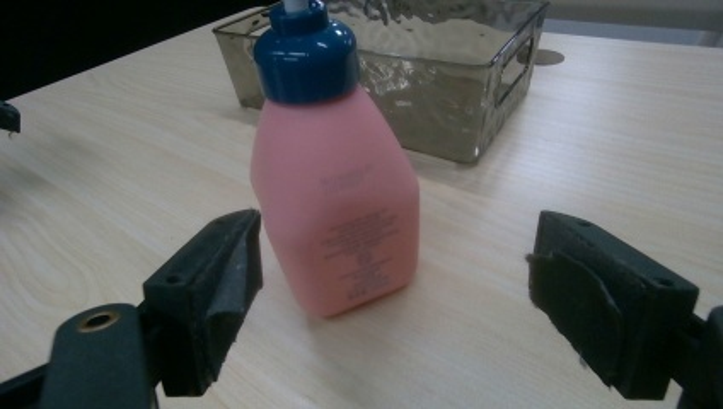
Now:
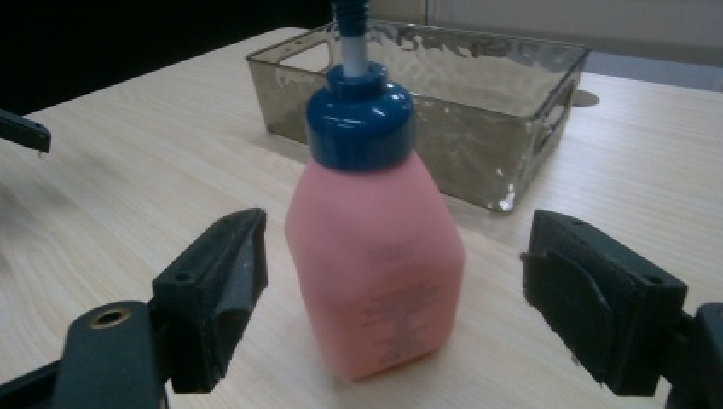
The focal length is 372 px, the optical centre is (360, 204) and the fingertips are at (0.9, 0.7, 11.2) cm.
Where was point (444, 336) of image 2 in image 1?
[409, 274]
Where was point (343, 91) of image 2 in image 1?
[285, 25]
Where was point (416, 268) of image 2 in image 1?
[370, 197]
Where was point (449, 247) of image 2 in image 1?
[401, 177]
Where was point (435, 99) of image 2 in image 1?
[395, 57]
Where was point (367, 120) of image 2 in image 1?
[310, 52]
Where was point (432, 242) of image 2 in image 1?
[382, 172]
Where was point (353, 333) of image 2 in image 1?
[317, 266]
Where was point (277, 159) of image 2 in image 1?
[250, 130]
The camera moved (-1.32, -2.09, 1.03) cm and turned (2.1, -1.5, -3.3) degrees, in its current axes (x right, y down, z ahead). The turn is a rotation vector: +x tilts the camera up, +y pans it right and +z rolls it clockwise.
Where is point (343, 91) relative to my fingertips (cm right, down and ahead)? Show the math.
In image 1: (285, 25)
Lens distortion: small
Without the rotation = (285, 25) rotated by (-2.1, 1.5, 3.3) degrees = (306, 39)
Parallax in y = 39 − 91 = -52 px
Pixels from centre = 39 − 204 = -165 px
Depth = (focal length × move down − pixels from centre × move ahead) ÷ parallax = (372 × (-2.09) − (-165) × 1.03) ÷ (-52) = (-777.48 − (-169.95)) ÷ (-52) = -607.53 ÷ (-52) = 11.7 cm
Right of the camera = (x − centre x) × depth ÷ focal length = (343 − 360) × 11.7 ÷ 372 = -0.5 cm
Down from the camera = (y − centre y) × depth ÷ focal length = (91 − 204) × 11.7 ÷ 372 = -3.6 cm
Offset = (right, down, depth) − fingertips = (-0.5, -3.6, 11.7) − (0.9, 0.7, 11.2) = (-1.4, -4.3, 0.5) cm
Between the fingers? no
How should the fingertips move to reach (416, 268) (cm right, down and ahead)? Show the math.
In image 1: (370, 197)
Lens distortion: small
Without the rotation = (370, 197) rotated by (-2.1, 1.5, 3.3) degrees = (380, 211)
Parallax in y = 211 − 268 = -57 px
Pixels from centre = 211 − 204 = 7 px
Depth = (focal length × move down − pixels from centre × move ahead) ÷ parallax = (372 × (-2.09) − 7 × 1.03) ÷ (-57) = (-777.48 − 7.21) ÷ (-57) = -784.69 ÷ (-57) = 13.8 cm
Right of the camera = (x − centre x) × depth ÷ focal length = (416 − 360) × 13.8 ÷ 372 = 2.1 cm
Down from the camera = (y − centre y) × depth ÷ focal length = (268 − 204) × 13.8 ÷ 372 = 2.4 cm
Offset = (right, down, depth) − fingertips = (2.1, 2.4, 13.8) − (0.9, 0.7, 11.2) = (1.2, 1.7, 2.6) cm
Between the fingers? no
